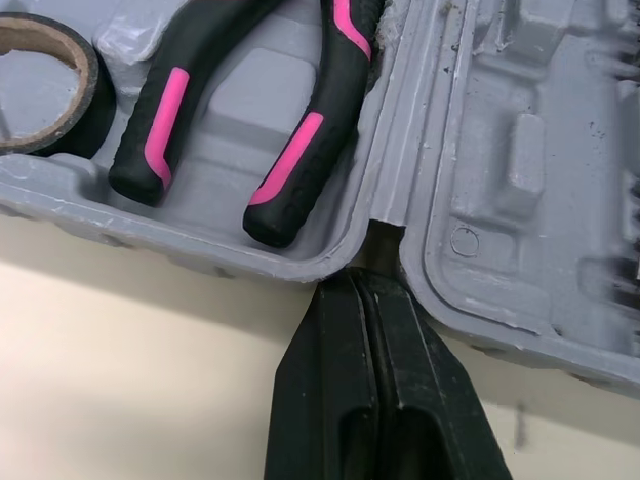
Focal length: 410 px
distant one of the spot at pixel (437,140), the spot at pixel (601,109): spot at pixel (601,109)
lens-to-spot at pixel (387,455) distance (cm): 5.7
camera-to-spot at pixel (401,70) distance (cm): 10.1
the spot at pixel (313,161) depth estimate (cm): 9.0
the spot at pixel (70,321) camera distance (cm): 9.6
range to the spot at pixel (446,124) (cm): 9.4
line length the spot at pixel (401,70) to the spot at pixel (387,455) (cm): 8.6
